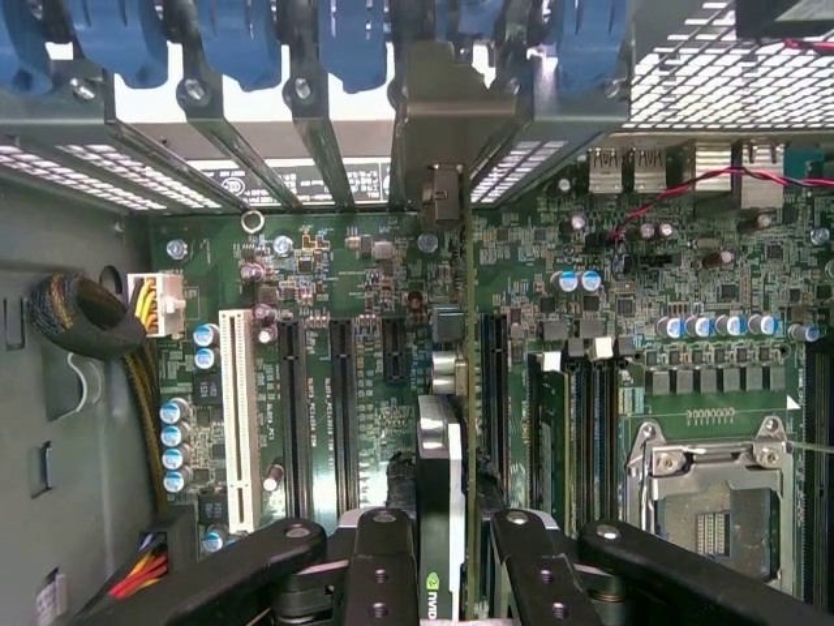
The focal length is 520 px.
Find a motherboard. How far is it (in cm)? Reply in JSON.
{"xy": [644, 372], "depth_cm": 21.7}
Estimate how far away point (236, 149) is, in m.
0.12
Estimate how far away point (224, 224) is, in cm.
20.4
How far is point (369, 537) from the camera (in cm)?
9.7
